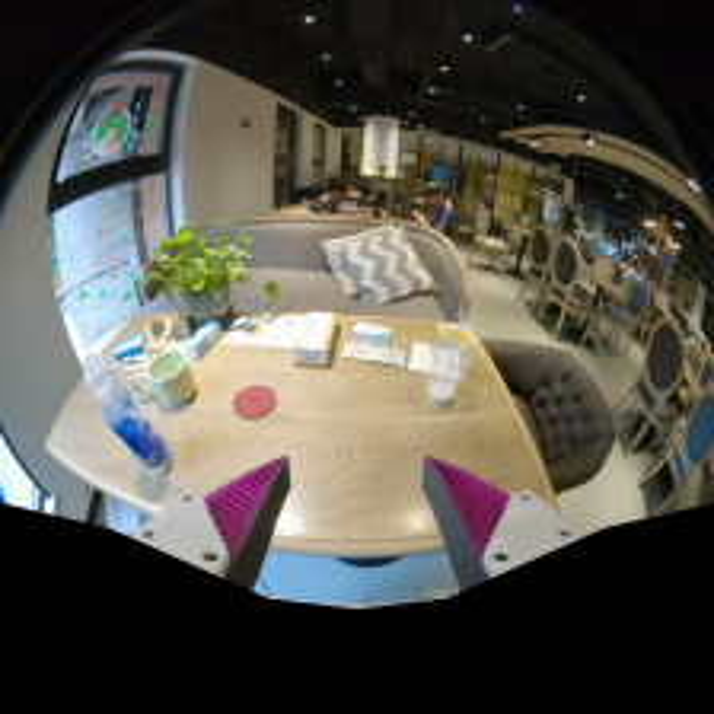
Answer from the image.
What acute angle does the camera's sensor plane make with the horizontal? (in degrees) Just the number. 52
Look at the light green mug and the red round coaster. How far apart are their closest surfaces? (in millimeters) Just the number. 87
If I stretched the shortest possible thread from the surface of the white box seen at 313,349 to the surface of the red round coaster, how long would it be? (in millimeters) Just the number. 92
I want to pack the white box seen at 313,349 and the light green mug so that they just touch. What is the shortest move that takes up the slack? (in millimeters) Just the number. 222
